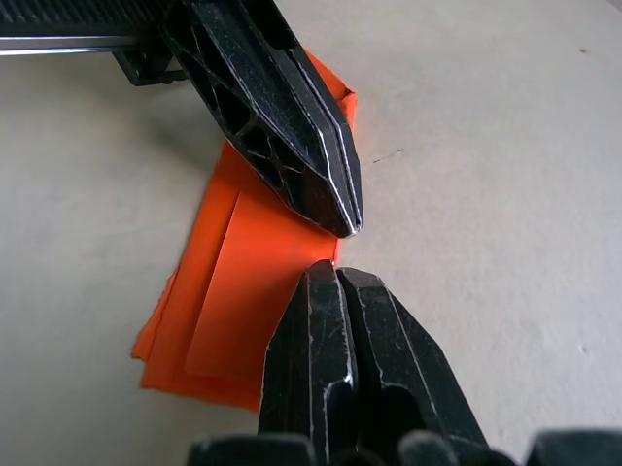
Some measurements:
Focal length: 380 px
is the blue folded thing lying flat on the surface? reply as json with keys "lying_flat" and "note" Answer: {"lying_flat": true, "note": "the folded thing is orange, not blue"}
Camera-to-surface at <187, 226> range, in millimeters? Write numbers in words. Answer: One hundred nine millimetres
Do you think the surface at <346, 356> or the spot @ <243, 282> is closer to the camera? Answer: The surface at <346, 356>
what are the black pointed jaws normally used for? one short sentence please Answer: they're used for gripping and picking up objects.
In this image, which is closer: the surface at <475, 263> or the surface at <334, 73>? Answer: The surface at <475, 263>
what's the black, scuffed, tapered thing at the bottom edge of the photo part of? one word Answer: gripper
